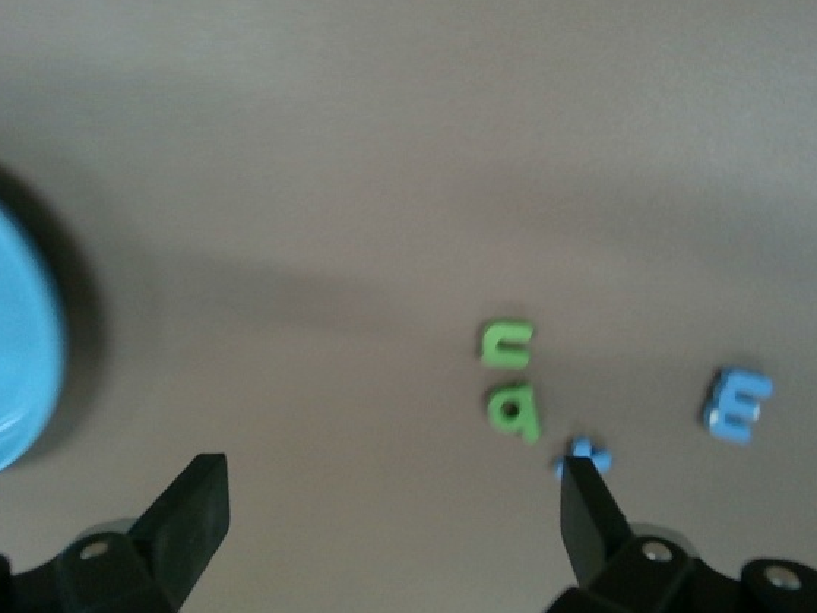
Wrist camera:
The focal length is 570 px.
Question: Would it be wrong to say the part of the blue plate at x=2, y=341 is in the left half of the picture?
Answer: No.

Question: Between saying the blue plate at x=2, y=341 is on the photo's right and saying it is on the photo's left, which is the mistake, the second or the first?
Answer: The first.

